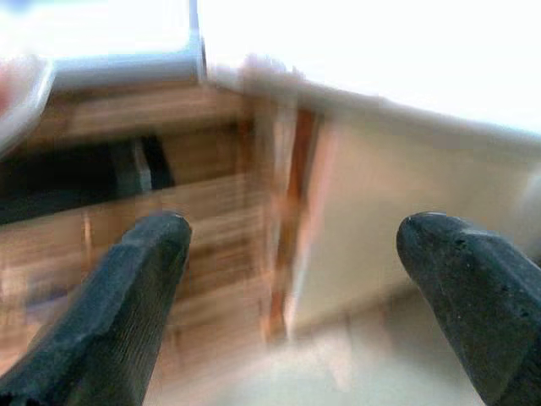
Between pixel (172, 234) and pixel (385, 299), the one that comes first in depth is pixel (172, 234).
The depth of pixel (314, 368) is 80.1 cm.
Going straight from pixel (314, 368) to pixel (483, 390) covers 81.6 cm.
